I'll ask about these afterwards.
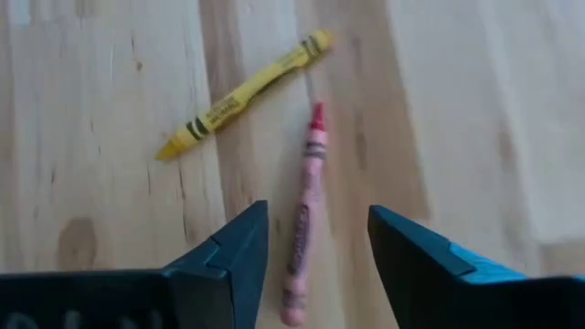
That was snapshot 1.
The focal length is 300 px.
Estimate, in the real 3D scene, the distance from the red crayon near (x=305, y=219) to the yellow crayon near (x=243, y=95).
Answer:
About 2.4 in.
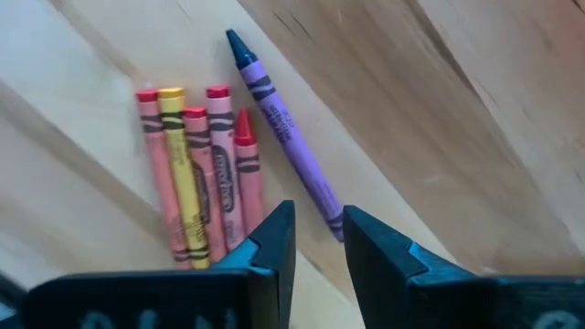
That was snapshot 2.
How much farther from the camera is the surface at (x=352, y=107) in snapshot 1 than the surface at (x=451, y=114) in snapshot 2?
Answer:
1.0 in.
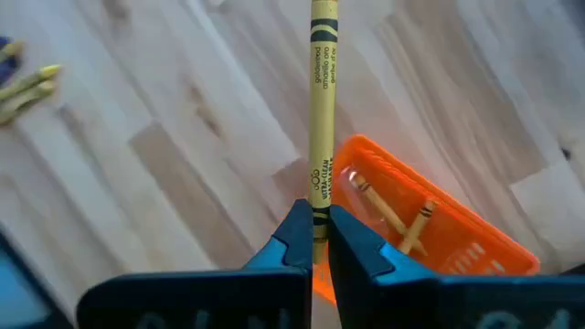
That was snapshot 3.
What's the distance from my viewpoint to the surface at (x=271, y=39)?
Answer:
About 9.7 in.
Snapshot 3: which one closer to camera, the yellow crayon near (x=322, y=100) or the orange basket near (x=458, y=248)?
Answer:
The yellow crayon.
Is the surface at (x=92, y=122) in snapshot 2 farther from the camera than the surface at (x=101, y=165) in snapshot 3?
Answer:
No.
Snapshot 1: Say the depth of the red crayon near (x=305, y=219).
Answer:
About 5.0 in.
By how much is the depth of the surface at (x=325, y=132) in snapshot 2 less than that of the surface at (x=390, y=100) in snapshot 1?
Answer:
0.8 in.
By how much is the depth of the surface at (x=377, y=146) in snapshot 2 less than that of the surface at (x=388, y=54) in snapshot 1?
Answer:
0.8 in.
